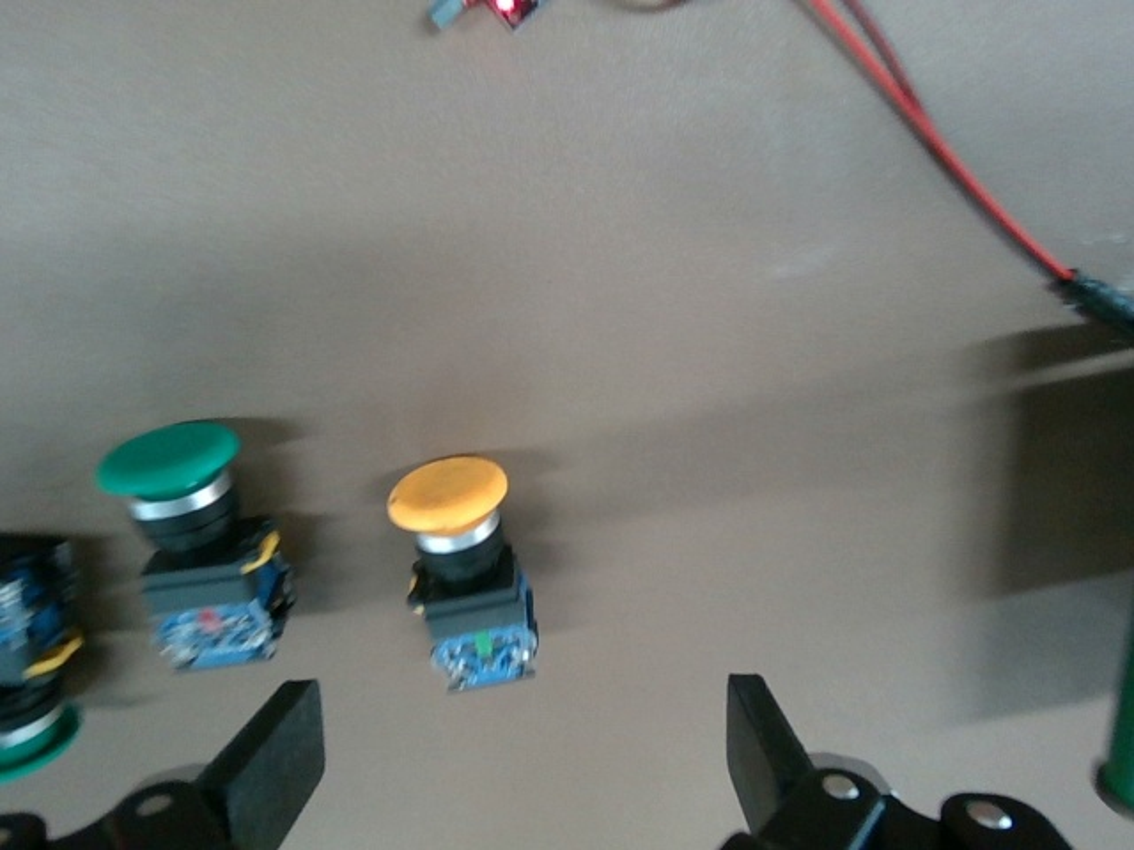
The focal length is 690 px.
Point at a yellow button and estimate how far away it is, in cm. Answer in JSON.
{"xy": [450, 494], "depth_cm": 21.7}
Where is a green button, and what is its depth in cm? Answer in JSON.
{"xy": [170, 461], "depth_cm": 20.7}
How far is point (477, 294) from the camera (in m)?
0.219
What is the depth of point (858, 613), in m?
0.285
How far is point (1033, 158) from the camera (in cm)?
22.0
